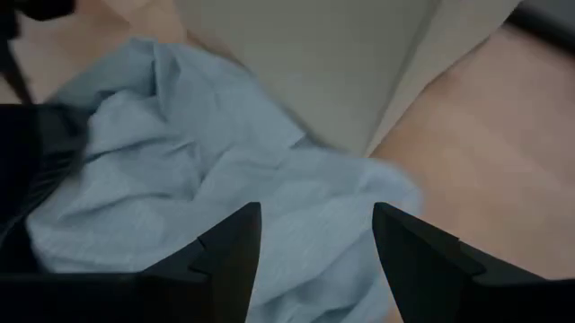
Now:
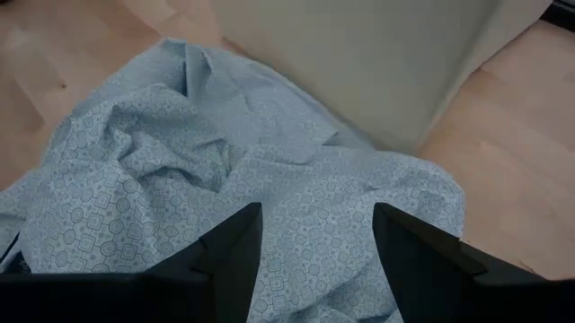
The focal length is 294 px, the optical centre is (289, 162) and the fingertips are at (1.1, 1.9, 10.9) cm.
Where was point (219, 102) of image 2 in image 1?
[190, 102]
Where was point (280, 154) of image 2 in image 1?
[252, 158]
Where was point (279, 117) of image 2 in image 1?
[249, 119]
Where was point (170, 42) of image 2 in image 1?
[138, 41]
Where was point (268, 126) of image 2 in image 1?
[238, 128]
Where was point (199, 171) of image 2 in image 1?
[173, 175]
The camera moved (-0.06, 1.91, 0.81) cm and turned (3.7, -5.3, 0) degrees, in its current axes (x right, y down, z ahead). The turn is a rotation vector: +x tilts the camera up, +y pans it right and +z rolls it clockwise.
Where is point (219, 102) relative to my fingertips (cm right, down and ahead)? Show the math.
Match in image 1: (190, 102)
Lens distortion: small
With the camera's turn undone = (190, 102) rotated by (-3.7, 5.3, 0) degrees = (220, 123)
Shift in y = 123 - 102 = 21 px
Pixels from centre = 123 - 162 = -39 px
Depth = (focal length * move down - pixels from centre * move ahead) / shift = (294 * 1.91 - (-39) * 0.81) / 21 = (561.54 - (-31.59)) / 21 = 593.13 / 21 = 28.2 cm
Right of the camera = (x - centre x) * depth / focal length = (219 - 289) * 28.2 / 294 = -6.7 cm
Down from the camera = (y - centre y) * depth / focal length = (102 - 162) * 28.2 / 294 = -5.8 cm
From the fingertips = (right, down, depth) - fingertips = (-6.7, -5.8, 28.2) - (1.1, 1.9, 10.9) = (-7.8, -7.7, 17.3) cm
Would closing now pinch that exact spot? no
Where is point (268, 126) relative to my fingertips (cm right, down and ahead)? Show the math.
Match in image 1: (238, 128)
Lens distortion: small
With the camera's turn undone = (238, 128) rotated by (-3.7, 5.3, 0) degrees = (266, 147)
Shift in y = 147 - 126 = 21 px
Pixels from centre = 147 - 162 = -15 px
Depth = (focal length * move down - pixels from centre * move ahead) / shift = (294 * 1.91 - (-15) * 0.81) / 21 = (561.54 - (-12.15)) / 21 = 573.69 / 21 = 27.3 cm
Right of the camera = (x - centre x) * depth / focal length = (268 - 289) * 27.3 / 294 = -2.0 cm
Down from the camera = (y - centre y) * depth / focal length = (126 - 162) * 27.3 / 294 = -3.3 cm
From the fingertips = (right, down, depth) - fingertips = (-2.0, -3.3, 27.3) - (1.1, 1.9, 10.9) = (-3.1, -5.2, 16.4) cm
Would closing now pinch that exact spot? no
